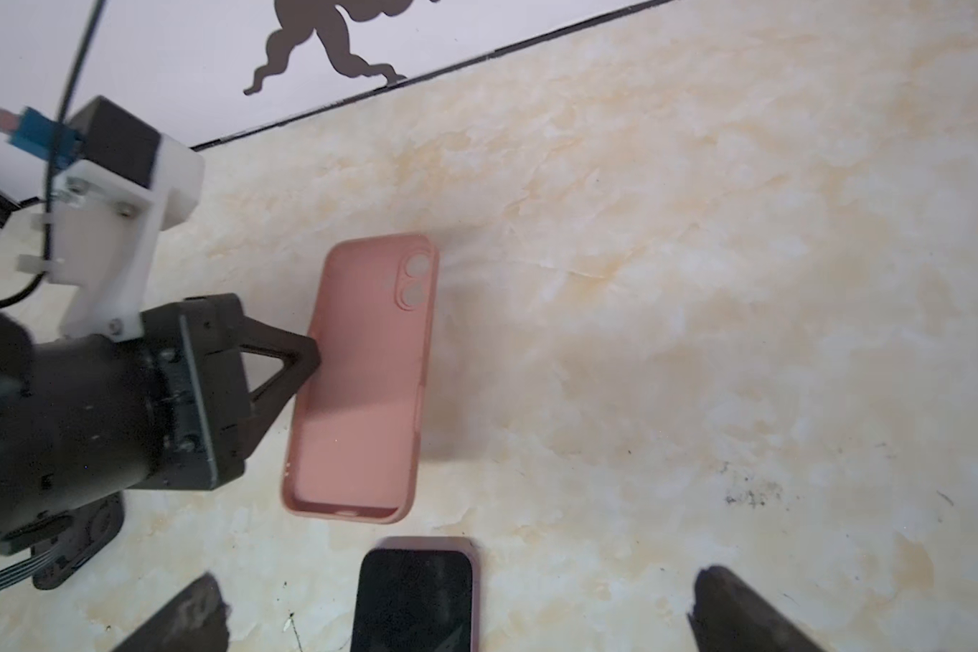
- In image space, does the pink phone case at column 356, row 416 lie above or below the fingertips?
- above
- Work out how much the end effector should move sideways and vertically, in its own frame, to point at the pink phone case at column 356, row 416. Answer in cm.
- 5.2 cm left, then 7.1 cm down
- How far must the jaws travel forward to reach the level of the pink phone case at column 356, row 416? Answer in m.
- 0.149 m
